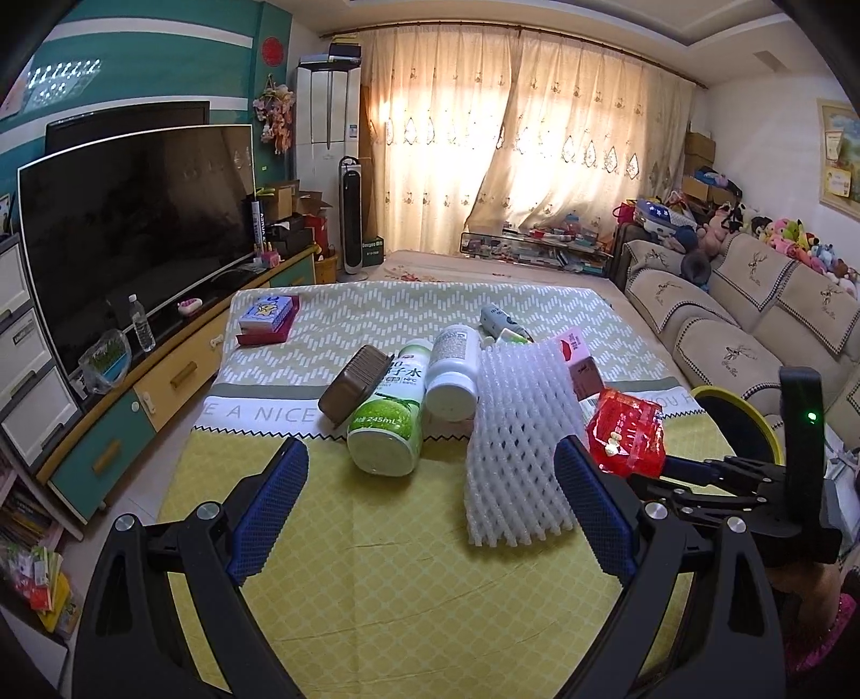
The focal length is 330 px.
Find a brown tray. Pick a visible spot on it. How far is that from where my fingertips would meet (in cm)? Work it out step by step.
Where the fingertips would meet: pixel (426, 440), depth ~ 13.1 cm
Brown tray: pixel (355, 385), depth ~ 25.4 cm
Ahead = object depth - fingertip depth = 25.4 - 13.1 = 12.3 cm
Right of the fingertips ~ -5.5 cm
Down from the fingertips ~ -1.1 cm
Straight-line distance = sqrt(ahead**2 + right**2 + down**2) = sqrt(12.3**2 + (-5.5)**2 + (-1.1)**2) = 13.5 cm
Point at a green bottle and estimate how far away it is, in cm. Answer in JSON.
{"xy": [390, 417], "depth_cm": 22.9}
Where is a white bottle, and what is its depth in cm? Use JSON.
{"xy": [454, 371], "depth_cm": 25.1}
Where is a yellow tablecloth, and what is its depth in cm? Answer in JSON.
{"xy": [377, 565], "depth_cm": 18.6}
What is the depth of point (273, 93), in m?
1.596
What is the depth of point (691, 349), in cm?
117.7
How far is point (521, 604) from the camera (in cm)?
16.2
